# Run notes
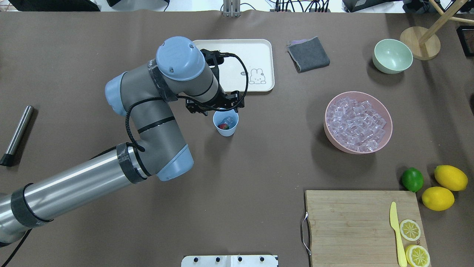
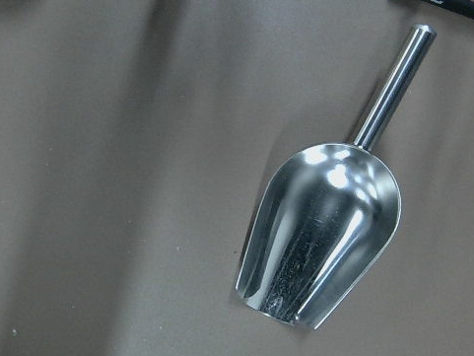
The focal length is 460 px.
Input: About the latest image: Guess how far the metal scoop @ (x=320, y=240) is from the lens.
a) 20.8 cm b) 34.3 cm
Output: b
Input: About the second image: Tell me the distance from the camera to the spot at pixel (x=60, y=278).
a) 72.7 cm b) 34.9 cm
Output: b
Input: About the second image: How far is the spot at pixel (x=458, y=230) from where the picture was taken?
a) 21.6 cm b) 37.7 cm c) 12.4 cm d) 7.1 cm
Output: b
